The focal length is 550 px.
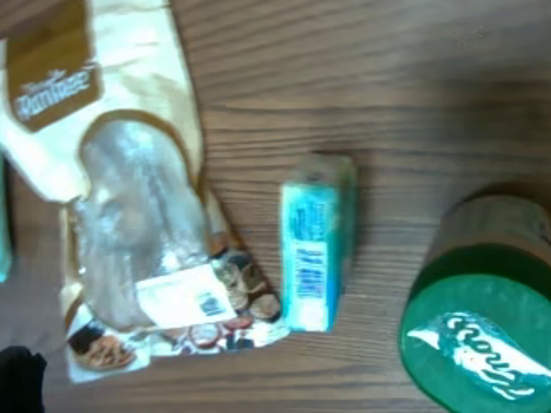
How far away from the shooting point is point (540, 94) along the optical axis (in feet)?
0.743

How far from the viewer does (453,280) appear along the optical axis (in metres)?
0.184

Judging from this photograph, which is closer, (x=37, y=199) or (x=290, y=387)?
(x=290, y=387)

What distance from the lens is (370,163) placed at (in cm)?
27.4

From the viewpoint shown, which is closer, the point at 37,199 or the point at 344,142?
the point at 344,142

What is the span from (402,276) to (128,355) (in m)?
0.186

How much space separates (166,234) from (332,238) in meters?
0.107

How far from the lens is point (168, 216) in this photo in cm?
30.6

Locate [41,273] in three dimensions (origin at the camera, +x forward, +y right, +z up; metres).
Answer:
(0.420, -0.171, -0.049)

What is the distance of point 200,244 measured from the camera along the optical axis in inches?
12.10

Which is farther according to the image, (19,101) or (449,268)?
(19,101)

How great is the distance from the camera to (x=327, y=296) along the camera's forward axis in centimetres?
25.4

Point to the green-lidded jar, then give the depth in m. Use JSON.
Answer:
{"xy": [493, 336], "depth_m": 0.182}

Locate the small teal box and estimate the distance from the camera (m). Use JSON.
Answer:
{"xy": [314, 265], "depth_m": 0.248}

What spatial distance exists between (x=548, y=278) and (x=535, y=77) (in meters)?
0.095

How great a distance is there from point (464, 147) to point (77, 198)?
228mm

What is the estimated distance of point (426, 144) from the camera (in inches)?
10.14

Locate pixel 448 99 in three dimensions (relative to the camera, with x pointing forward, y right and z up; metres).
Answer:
(0.245, 0.081, 0.050)

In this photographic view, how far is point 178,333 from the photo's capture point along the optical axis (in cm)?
33.7
